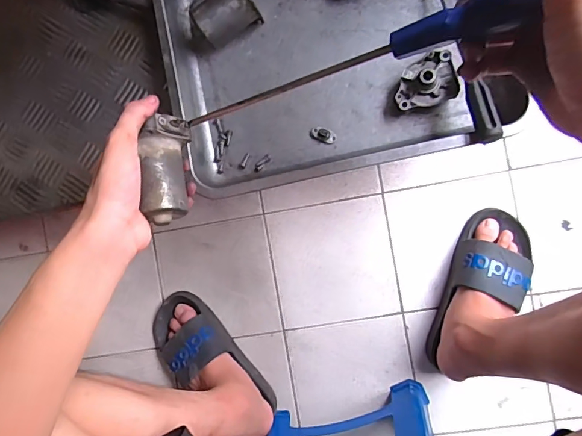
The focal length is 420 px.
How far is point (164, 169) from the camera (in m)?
0.359
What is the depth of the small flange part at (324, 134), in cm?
50.6
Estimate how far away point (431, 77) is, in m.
0.457
